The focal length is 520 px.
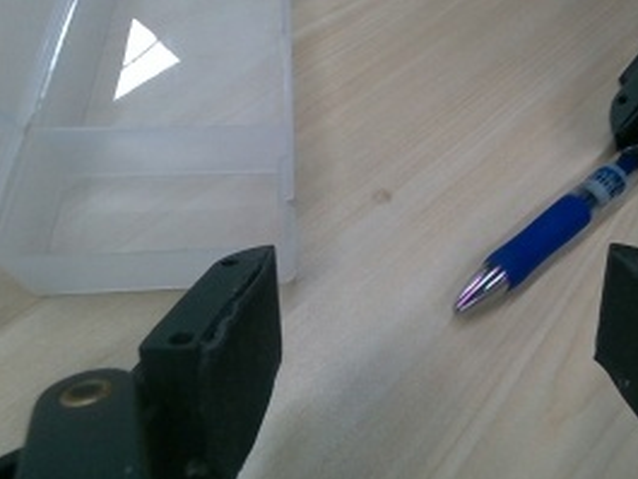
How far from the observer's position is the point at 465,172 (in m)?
0.174

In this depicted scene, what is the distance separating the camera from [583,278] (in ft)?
0.492

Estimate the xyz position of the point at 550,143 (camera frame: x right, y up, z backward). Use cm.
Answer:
(8.4, 3.5, -18.2)

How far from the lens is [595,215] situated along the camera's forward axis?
0.160m

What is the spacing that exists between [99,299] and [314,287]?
57mm

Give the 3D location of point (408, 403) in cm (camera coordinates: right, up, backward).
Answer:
(2.3, -4.2, -13.0)

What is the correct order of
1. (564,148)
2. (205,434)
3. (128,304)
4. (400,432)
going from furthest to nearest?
(564,148) > (128,304) > (400,432) > (205,434)

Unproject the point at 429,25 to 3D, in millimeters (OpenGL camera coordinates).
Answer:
(47, 91, -220)

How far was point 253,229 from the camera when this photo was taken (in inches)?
6.31

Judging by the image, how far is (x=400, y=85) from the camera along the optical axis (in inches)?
7.78

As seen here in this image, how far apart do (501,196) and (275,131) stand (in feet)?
0.252

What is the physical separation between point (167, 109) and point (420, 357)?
12.0 cm

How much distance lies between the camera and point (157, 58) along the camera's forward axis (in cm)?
20.3

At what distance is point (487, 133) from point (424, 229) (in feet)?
0.167

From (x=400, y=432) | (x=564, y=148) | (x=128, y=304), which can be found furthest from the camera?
(x=564, y=148)

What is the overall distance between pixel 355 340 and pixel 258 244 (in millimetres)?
41

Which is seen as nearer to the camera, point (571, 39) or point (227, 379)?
point (227, 379)

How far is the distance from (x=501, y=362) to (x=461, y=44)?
13.8 centimetres

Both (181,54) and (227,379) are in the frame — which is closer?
(227,379)

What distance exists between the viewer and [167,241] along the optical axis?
158 mm

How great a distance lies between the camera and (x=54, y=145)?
162 mm

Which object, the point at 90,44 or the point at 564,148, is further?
the point at 90,44

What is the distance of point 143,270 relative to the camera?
0.141 metres
